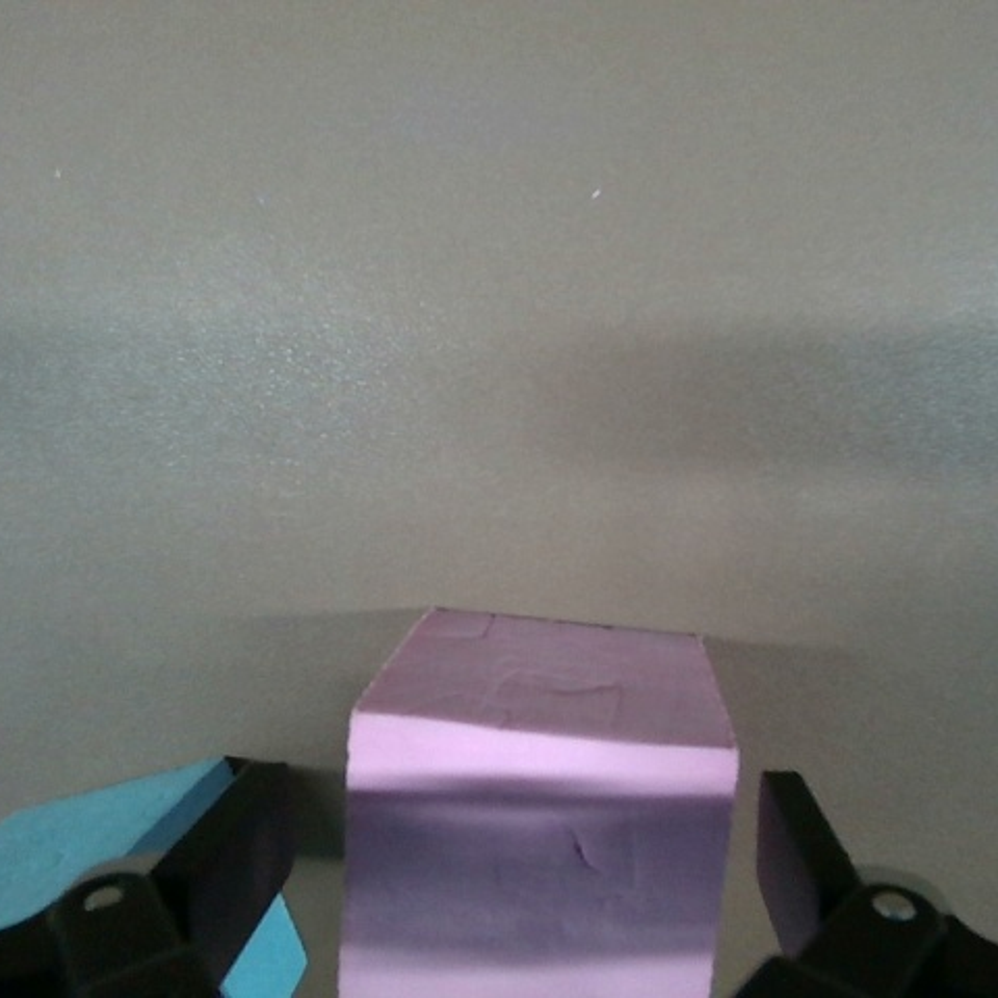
**How far are the tips of the gripper jaws from the pale pink cube at (539,824)? I need it in centimeters. No need to be exact. Reply in plain English.**
About 3 cm straight-line.

